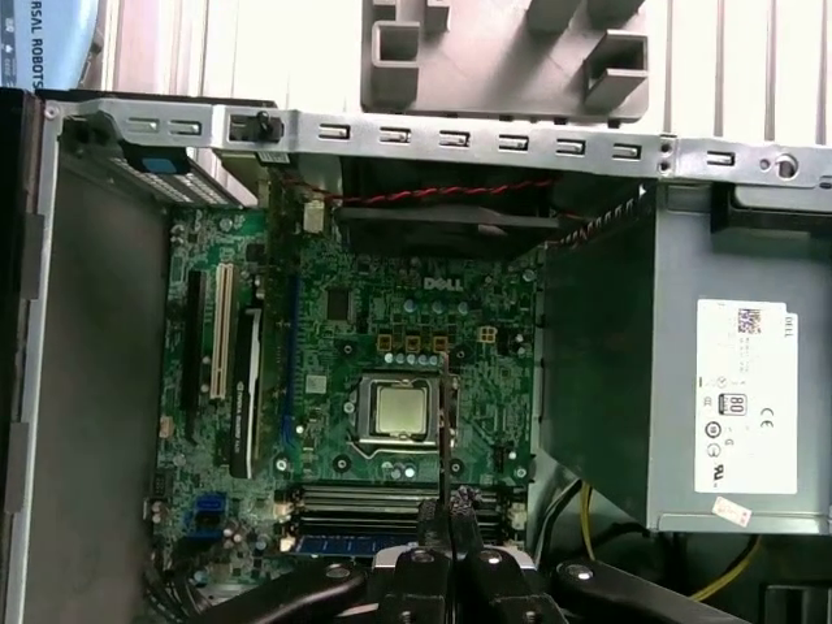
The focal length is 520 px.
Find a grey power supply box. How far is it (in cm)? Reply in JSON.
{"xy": [685, 328], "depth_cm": 20.9}
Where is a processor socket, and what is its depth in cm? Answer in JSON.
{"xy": [397, 415], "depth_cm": 33.8}
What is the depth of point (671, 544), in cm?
35.9
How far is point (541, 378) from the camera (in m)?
0.355
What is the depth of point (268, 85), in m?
0.357
